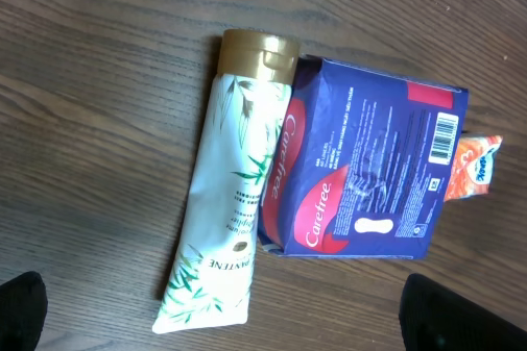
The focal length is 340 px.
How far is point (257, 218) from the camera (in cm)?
21.5
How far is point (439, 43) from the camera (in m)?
0.27
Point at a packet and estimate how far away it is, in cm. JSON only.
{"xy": [353, 201], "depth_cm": 21.0}
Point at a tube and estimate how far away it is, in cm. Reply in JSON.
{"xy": [207, 296], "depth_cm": 23.0}
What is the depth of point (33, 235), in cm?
22.6
